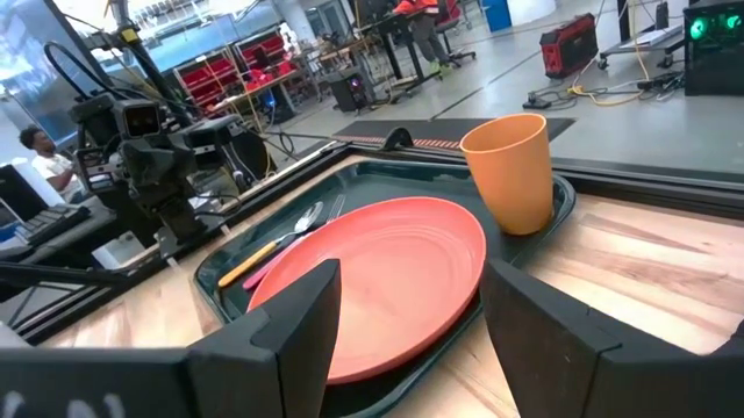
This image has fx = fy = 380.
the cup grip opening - 67 mm.
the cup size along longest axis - 117 mm.
